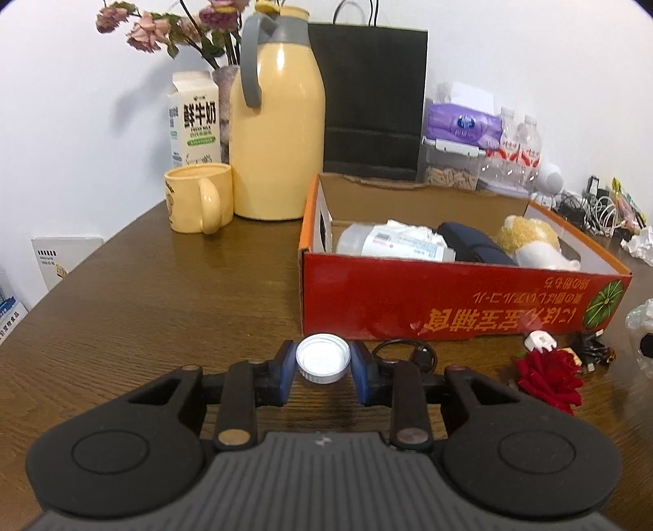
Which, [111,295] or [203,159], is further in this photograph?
[203,159]

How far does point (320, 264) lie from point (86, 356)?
0.646 ft

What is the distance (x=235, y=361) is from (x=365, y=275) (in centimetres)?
10.4

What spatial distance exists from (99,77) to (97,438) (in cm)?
88.0

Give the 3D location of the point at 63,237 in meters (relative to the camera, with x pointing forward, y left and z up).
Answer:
(0.718, 0.852, 0.115)

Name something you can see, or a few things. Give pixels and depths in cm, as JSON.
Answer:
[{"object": "white bottle cap", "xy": [323, 358], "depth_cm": 14.8}, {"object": "red cardboard box", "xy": [461, 304], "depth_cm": 19.7}, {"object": "plush toy", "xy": [531, 241], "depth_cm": 26.9}, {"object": "dark blue pouch", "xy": [474, 245], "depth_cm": 26.9}, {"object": "yellow thermos", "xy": [278, 123], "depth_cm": 35.3}]

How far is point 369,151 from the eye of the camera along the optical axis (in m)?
0.501

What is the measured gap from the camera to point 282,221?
1.372 ft

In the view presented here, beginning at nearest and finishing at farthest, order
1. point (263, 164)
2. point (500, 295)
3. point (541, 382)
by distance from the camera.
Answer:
point (541, 382) → point (500, 295) → point (263, 164)

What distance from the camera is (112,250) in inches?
12.96

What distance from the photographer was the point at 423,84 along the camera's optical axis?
42.7cm

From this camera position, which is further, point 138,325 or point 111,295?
point 111,295

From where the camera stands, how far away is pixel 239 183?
15.77 inches

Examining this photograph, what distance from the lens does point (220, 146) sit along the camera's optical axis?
1.553ft

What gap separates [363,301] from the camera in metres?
0.196

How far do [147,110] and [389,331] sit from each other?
0.718 meters

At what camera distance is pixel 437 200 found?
0.388 metres

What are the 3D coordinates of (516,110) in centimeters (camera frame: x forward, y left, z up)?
(52.0, -43.9, 37.2)
